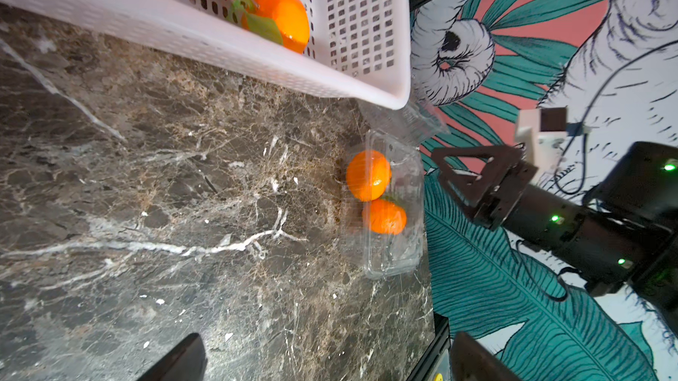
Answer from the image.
<question>Which sideways direction, as seen in the image, moves the gripper away from the orange at column 367, row 170?</question>
<answer>left</answer>
<question>Gripper fixed: must the white perforated basket at column 352, row 61 move left to align with it? Yes or no?</question>
<answer>yes</answer>
<question>Compared with the white perforated basket at column 352, row 61, is the orange at column 367, row 170 down or up in the picture?</question>
<answer>down</answer>
<question>Is it true that advancing the gripper 20 cm would make its fingertips undershoot the white perforated basket at column 352, row 61? Yes or no?</question>
<answer>yes</answer>
